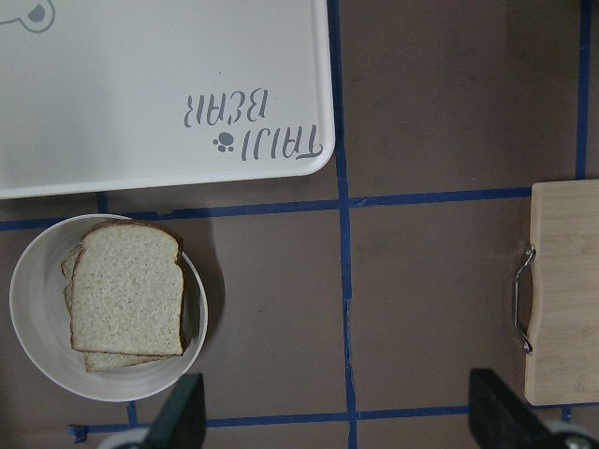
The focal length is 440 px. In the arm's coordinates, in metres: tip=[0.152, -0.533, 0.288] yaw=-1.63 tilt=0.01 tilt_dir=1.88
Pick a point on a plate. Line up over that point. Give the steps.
Plate: at (40, 317)
Where the gripper would land: (316, 248)
Gap right in the image ≈ -0.289 m
Gap up in the image ≈ -0.065 m
Image right, in the arm's axes = (cos(yaw), sin(yaw)) = (cos(-1.63), sin(-1.63)) = (-0.059, -0.998)
Image up, in the arm's axes = (-sin(yaw), cos(yaw)) = (0.998, -0.059)
Move = gap right × image right + gap up × image up = -0.289 × (-0.059, -0.998) + (-0.065) × (0.998, -0.059) = (-0.048, 0.292) m
Target = tip + move = (0.152, -0.533) + (-0.048, 0.292) = (0.104, -0.241) m
Distance to move = √((-0.048)² + 0.292²) = 0.296 m
Lined up before moving (within 0.02 m)? 0.296 ≥ 0.02, so no
